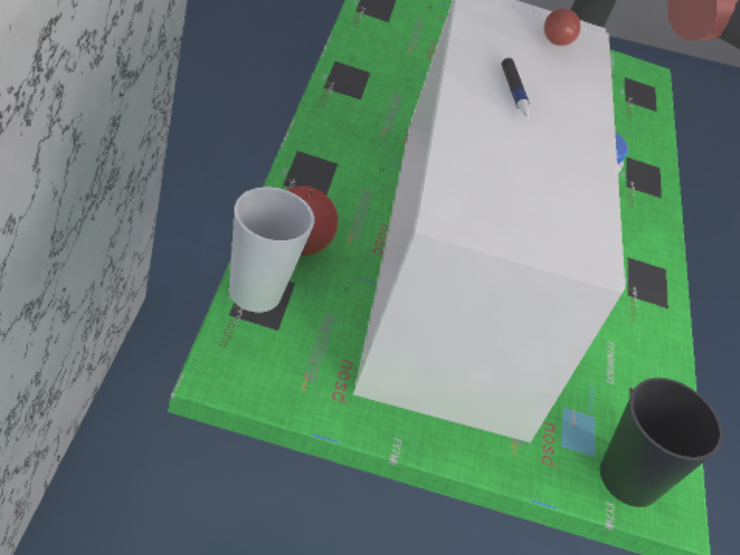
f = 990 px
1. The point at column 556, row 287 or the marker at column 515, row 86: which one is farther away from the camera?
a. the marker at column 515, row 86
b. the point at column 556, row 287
a
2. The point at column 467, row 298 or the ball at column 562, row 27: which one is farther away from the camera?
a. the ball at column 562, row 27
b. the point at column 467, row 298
a
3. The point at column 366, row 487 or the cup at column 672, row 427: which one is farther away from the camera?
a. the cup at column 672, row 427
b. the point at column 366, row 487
b
